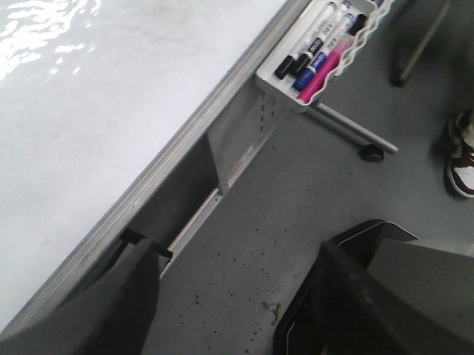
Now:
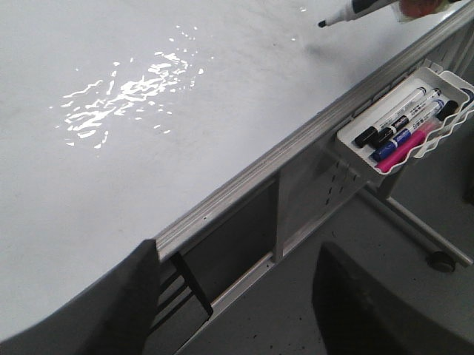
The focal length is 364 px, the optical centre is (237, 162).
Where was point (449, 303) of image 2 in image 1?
[382, 187]
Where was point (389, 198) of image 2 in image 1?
[320, 104]
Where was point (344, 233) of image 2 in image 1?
[285, 144]
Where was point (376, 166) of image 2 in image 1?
[298, 96]
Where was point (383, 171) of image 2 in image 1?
[304, 102]
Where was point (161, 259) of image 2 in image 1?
[97, 257]
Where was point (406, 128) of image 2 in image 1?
[322, 51]
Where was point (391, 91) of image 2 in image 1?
[303, 12]
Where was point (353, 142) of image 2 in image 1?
[273, 75]
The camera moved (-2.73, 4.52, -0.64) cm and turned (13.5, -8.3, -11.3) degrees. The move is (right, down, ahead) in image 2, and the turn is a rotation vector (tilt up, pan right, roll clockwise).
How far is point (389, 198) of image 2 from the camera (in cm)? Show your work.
Same point in image 1: (320, 104)
Lens distortion: small
With the camera's turn undone = (320, 104) rotated by (-13.5, 8.3, 11.3) degrees = (379, 213)
Parallax in y = 213 − 198 = 15 px
Pixels from centre = 213 − 162 = 51 px
Depth = (focal length × move down − pixels from centre × move ahead) ÷ parallax = (364 × 4.52 − 51 × (-0.64)) ÷ 15 = (1645.28 − (-32.64)) ÷ 15 = 1677.92 ÷ 15 = 111.9 cm
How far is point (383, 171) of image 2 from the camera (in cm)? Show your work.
Same point in image 1: (304, 102)
Lens distortion: small
With the camera's turn undone = (304, 102) rotated by (-13.5, 8.3, 11.3) degrees = (362, 207)
Parallax in y = 207 − 171 = 36 px
Pixels from centre = 207 − 162 = 45 px
Depth = (focal length × move down − pixels from centre × move ahead) ÷ parallax = (364 × 4.52 − 45 × (-0.64)) ÷ 36 = (1645.28 − (-28.8)) ÷ 36 = 1674.08 ÷ 36 = 46.5 cm
